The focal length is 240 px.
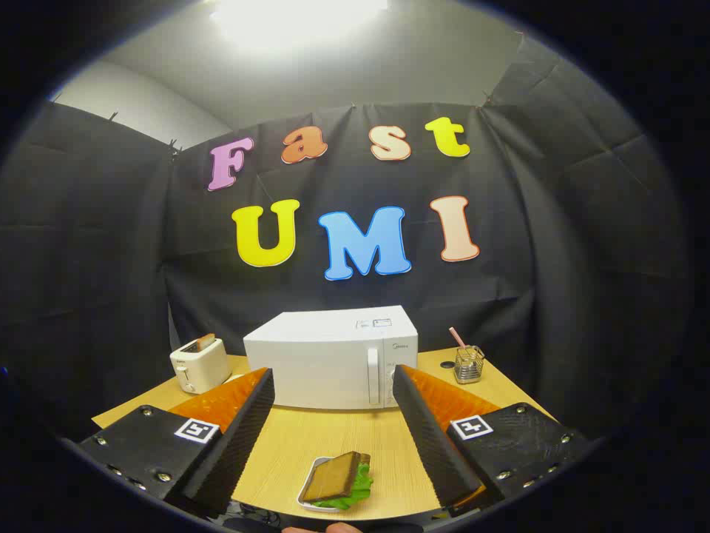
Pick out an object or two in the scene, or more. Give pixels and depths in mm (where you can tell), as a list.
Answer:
- desk [328, 437]: 405 mm
- wire mesh cup [468, 363]
- small white plate [314, 478]
- vertical handle [373, 376]: 465 mm
- white toaster [200, 364]: 551 mm
- microwave [331, 357]: 492 mm

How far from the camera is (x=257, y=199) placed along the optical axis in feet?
3.288

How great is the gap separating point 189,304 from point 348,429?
102.0cm

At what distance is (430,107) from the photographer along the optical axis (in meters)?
0.945

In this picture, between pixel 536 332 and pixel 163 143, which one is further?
pixel 163 143

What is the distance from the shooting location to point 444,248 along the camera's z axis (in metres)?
0.905

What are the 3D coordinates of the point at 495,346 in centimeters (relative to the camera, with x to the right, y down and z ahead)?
(58.4, 35.9, 81.9)

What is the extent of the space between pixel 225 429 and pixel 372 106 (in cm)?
137.3

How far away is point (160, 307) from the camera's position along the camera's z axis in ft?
3.115

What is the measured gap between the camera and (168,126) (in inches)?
42.18

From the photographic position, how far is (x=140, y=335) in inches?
30.83

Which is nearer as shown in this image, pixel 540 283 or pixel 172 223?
pixel 540 283

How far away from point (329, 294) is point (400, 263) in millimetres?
312

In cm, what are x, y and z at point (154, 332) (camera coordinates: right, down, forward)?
(-101.5, 38.0, 87.9)

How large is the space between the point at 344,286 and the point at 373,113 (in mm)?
972

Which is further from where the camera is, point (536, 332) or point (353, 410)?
point (536, 332)

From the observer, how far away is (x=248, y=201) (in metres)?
1.006

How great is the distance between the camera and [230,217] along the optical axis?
3.307ft
